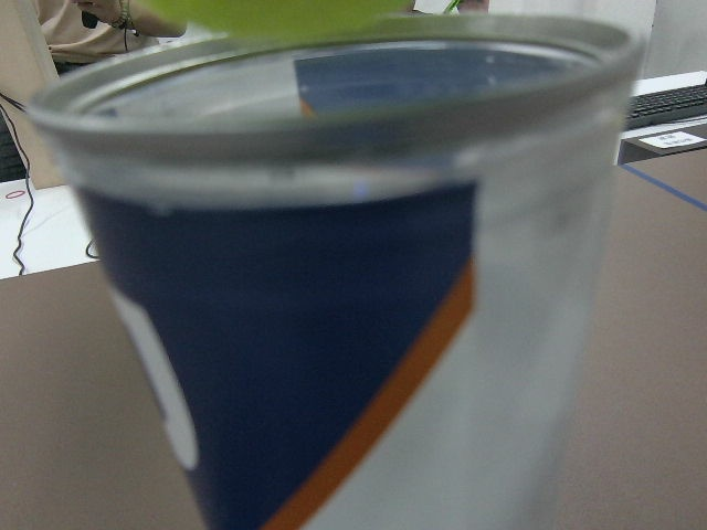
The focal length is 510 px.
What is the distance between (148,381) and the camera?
35.5 centimetres

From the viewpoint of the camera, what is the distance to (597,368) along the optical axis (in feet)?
1.07

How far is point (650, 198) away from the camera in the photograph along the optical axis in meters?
0.52

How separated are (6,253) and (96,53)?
74.6 centimetres

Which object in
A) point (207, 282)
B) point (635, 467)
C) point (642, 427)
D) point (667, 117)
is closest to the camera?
point (207, 282)

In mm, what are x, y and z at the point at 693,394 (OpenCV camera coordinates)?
(200, 75, 301)

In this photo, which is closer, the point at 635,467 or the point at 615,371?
the point at 635,467

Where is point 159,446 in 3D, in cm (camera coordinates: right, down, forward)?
(-11.6, 10.7, 30.6)

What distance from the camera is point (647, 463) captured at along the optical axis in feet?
0.87

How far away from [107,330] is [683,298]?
44.3 cm

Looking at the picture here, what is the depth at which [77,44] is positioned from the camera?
1.28 metres

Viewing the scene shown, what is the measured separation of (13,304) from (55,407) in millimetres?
169

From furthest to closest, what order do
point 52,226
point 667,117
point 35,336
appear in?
point 667,117
point 52,226
point 35,336

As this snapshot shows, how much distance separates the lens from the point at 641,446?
0.28m

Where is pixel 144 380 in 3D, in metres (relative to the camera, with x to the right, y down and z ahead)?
(-0.146, 0.079, 0.358)

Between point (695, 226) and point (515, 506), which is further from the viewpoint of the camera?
point (695, 226)

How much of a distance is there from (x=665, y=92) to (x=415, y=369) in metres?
1.25

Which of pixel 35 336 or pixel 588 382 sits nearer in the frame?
pixel 588 382

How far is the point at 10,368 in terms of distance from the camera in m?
0.38

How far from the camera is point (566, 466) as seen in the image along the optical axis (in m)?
0.27

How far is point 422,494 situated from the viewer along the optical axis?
0.679 feet

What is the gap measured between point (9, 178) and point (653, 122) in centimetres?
142.2

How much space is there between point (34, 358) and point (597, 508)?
391mm
